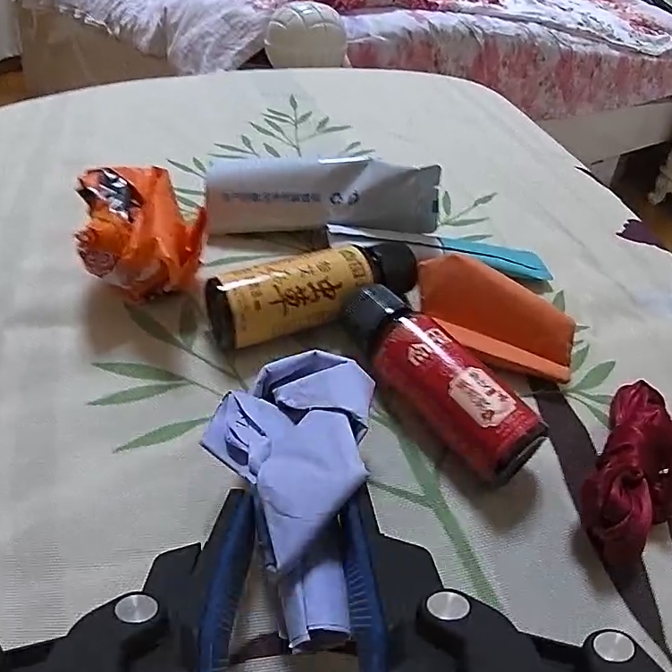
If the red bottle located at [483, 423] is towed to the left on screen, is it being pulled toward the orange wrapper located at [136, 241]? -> yes
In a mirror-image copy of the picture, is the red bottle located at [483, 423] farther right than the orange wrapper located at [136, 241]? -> no
